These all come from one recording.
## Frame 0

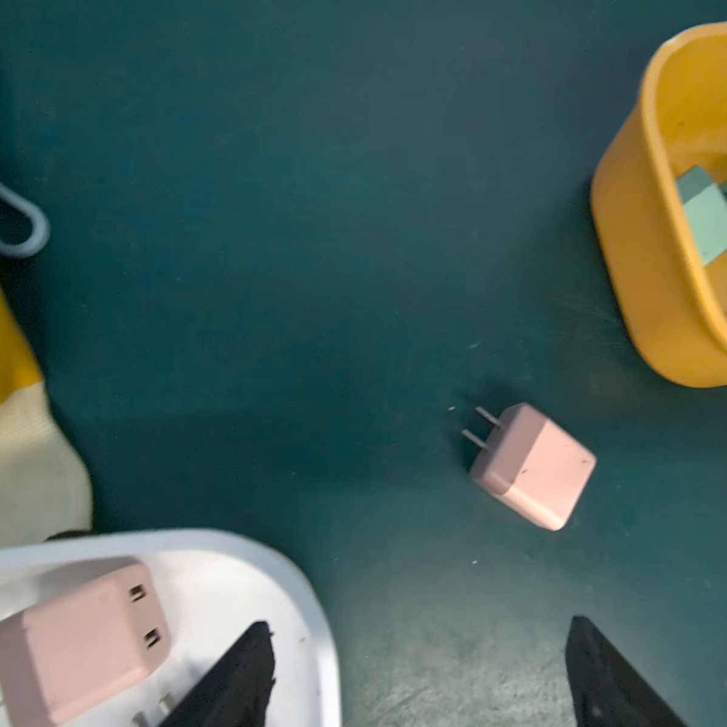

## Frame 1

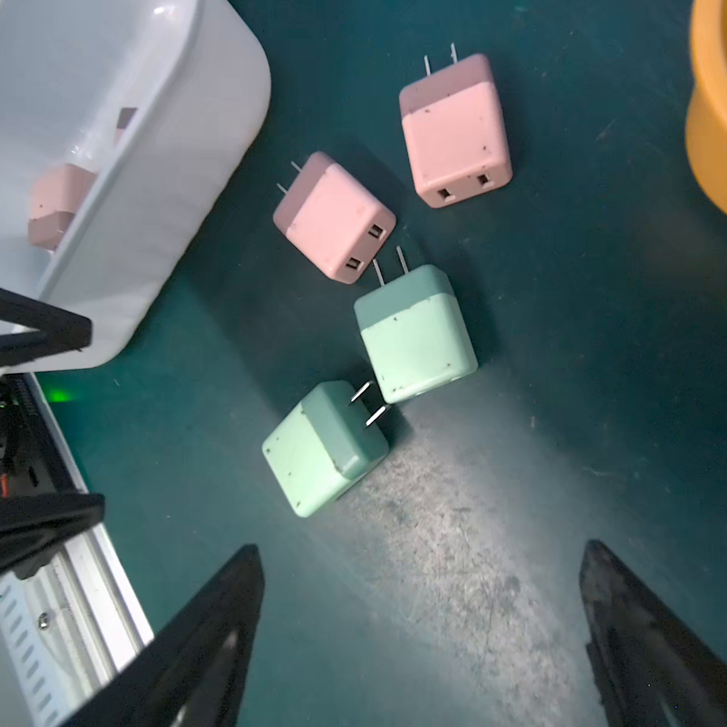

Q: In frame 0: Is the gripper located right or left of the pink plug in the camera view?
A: left
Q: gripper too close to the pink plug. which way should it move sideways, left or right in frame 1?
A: right
